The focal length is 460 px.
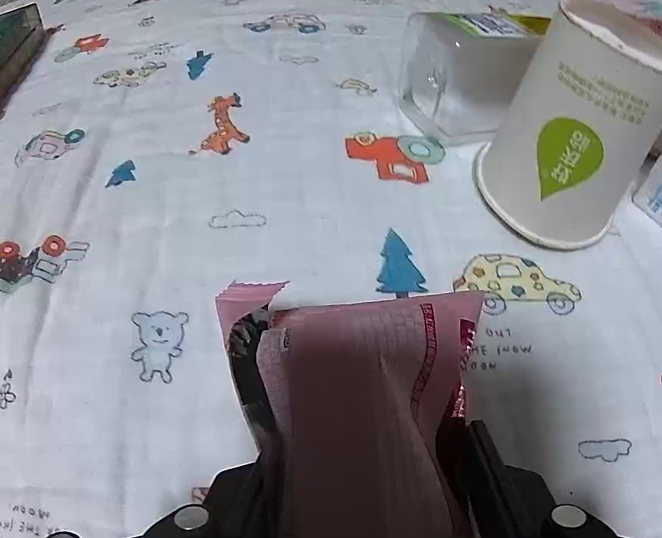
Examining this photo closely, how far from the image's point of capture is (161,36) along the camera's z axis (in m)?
0.278

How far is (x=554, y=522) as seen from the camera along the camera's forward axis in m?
0.065

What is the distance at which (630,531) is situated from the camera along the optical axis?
0.349ft

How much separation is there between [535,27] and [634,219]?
4.10 inches

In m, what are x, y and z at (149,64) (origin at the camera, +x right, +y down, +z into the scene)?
(-0.117, -0.132, 0.257)

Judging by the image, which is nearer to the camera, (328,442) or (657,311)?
(328,442)

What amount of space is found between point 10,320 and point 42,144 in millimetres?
119

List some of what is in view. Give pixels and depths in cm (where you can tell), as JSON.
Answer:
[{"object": "paper cup", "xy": [585, 123], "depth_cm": 13.0}, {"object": "pink wrapper", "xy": [370, 443], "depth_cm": 9.1}, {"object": "patterned bedspread", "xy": [243, 56], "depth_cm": 25.3}, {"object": "clear box", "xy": [451, 71]}]

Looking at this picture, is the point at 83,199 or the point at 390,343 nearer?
the point at 390,343

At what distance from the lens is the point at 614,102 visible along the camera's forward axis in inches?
4.72

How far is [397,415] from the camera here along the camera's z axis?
94 mm

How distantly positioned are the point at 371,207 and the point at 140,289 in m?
0.094

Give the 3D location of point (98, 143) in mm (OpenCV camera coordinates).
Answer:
(-122, -67, 212)

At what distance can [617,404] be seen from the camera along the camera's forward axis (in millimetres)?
133

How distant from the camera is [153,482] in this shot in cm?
11.9

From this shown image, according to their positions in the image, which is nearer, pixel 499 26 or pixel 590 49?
pixel 590 49

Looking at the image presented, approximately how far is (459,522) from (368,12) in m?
0.321

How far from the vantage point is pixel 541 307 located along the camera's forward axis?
15.6cm
